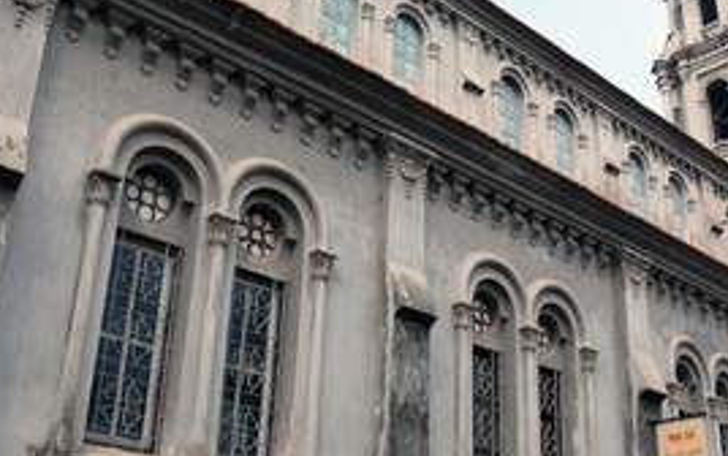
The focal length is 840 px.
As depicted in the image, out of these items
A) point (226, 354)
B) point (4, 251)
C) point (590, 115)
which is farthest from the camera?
point (590, 115)

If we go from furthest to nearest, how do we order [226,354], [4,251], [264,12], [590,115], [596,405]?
[590,115] > [596,405] > [264,12] > [226,354] > [4,251]

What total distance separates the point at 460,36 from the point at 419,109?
3184 mm

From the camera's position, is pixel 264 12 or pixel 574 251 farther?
pixel 574 251

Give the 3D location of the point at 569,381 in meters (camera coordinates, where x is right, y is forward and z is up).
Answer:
(3.19, 13.24, -2.43)

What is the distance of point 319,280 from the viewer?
33.3 feet

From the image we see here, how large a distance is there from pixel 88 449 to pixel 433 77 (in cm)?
817

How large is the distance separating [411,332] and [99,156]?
4253 millimetres

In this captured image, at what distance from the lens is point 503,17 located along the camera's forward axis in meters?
15.1

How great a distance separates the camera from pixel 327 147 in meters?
11.0

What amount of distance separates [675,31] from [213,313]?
28577mm

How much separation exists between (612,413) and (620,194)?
4850 millimetres

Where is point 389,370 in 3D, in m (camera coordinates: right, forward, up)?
(0.30, 10.03, -1.72)

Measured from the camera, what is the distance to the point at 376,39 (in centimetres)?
1299

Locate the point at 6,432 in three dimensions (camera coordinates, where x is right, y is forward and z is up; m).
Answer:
(-3.22, 7.32, -1.85)

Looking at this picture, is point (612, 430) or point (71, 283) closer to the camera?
point (71, 283)

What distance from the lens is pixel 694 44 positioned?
31547mm

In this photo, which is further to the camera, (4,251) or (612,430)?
(612,430)

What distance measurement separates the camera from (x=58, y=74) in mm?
8792

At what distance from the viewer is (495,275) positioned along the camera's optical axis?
1255 cm

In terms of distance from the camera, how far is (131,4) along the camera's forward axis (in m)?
9.38

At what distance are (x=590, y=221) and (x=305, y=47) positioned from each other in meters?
6.23

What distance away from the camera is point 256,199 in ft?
33.4
